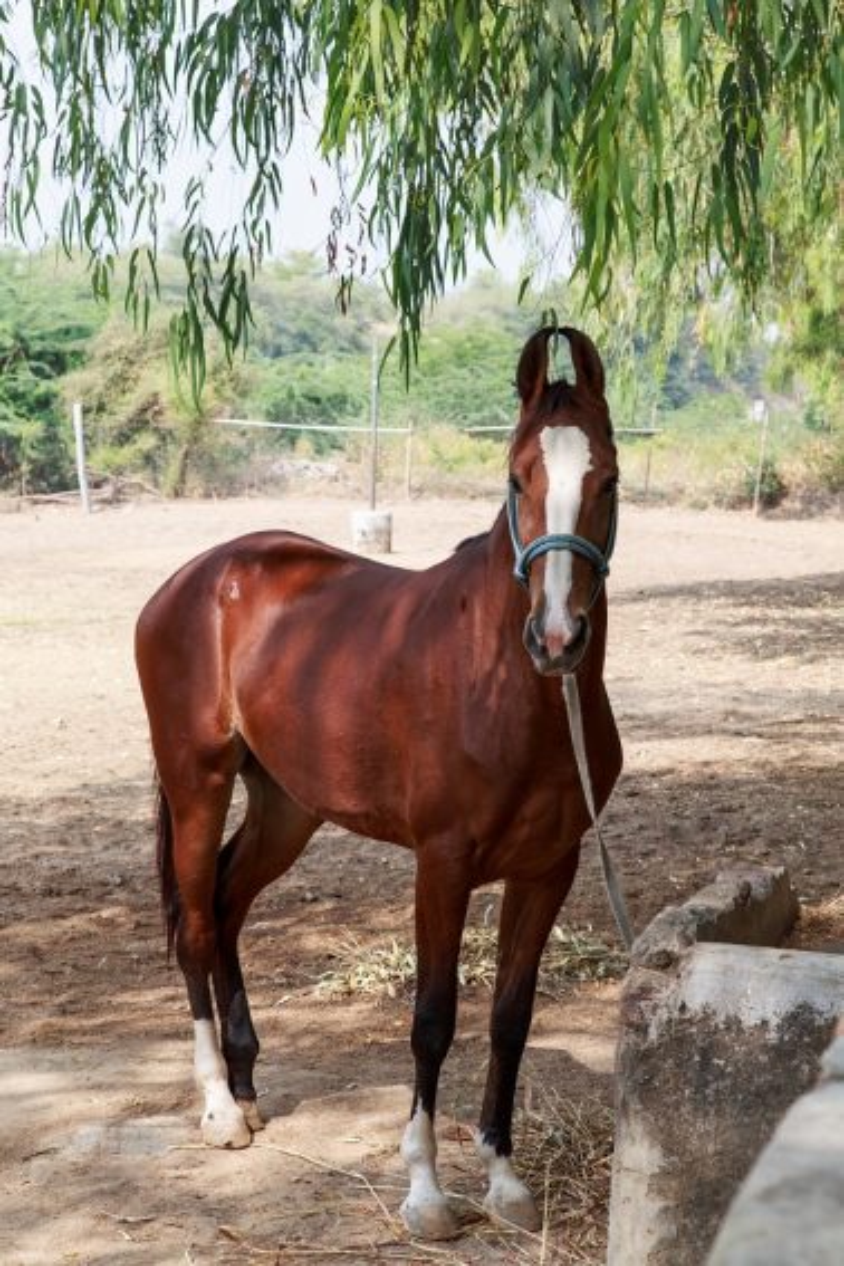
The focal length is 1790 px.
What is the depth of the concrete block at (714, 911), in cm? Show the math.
Edge pixels: (631, 947), (799, 913)
Physical size ≈ 40.3 cm
Apparent size = √((799 - 631)² + (947 - 913)²) = 171 px
Distance from the camera = focal length · physical size / apparent size = 1790 · 40.3 / 171 = 421.9 cm
